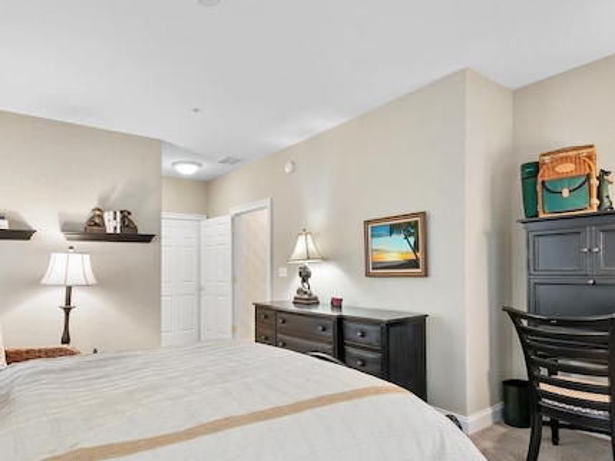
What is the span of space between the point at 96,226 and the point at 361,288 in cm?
260

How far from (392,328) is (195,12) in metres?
2.42

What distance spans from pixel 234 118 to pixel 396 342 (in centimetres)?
246

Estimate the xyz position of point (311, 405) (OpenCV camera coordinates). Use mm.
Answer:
(8, 554, 1272)

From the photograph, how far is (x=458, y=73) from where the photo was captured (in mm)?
3287

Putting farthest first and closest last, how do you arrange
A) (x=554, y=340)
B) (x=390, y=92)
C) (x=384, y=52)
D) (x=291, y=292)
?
(x=291, y=292), (x=390, y=92), (x=384, y=52), (x=554, y=340)

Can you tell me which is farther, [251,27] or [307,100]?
[307,100]

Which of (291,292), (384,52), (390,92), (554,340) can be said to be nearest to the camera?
(554,340)

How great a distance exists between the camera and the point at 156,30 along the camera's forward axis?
246 cm

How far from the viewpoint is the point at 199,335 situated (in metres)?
6.04

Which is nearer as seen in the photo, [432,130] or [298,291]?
[432,130]

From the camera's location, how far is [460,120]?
3267mm

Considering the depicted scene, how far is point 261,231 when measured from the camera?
6169mm

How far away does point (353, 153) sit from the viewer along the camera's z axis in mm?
4088

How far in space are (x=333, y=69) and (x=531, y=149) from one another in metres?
1.72

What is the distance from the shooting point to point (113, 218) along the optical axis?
3810 millimetres

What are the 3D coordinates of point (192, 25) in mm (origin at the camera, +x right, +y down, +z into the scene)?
(-694, -1214, 2440)

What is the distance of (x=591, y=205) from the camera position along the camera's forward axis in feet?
9.52

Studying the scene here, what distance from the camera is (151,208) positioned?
4201 millimetres

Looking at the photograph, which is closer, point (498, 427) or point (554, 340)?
point (554, 340)

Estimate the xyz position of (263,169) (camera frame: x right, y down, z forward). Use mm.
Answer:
(-592, -758, 5212)

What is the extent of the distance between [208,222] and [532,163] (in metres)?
4.14

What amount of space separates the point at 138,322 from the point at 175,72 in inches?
97.4
